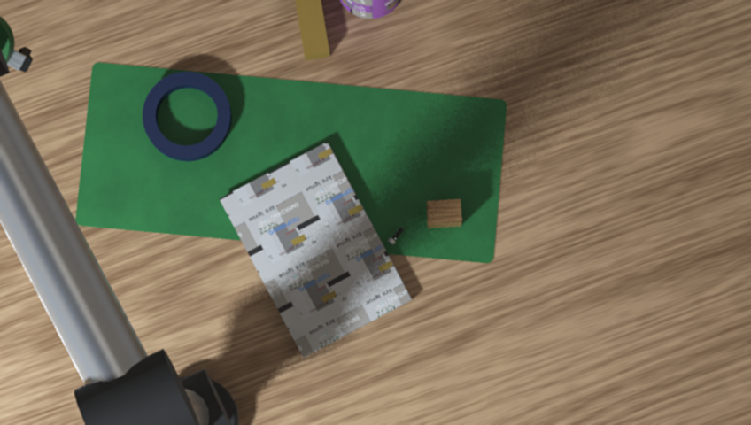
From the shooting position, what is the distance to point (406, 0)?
2743mm

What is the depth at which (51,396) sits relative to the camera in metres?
2.683

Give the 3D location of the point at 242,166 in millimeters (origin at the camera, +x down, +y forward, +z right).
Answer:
(-57, 2717, -165)

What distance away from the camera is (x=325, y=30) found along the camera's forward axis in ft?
8.892

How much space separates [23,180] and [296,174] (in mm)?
701

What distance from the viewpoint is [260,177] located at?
2699 millimetres

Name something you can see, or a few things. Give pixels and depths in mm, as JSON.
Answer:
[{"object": "block", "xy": [444, 213], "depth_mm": 2667}]

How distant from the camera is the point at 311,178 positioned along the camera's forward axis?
2.699 metres

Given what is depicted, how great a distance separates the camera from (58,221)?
2.024 meters

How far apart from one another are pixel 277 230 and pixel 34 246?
0.703 metres

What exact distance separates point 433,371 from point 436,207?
0.660 feet

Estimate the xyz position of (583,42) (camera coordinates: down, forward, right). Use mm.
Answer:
(-212, 2737, 258)

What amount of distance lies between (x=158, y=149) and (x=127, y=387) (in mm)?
791

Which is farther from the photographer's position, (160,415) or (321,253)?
(321,253)

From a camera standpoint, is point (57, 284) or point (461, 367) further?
point (461, 367)

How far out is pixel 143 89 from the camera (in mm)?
2728

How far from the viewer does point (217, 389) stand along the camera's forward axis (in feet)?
8.693
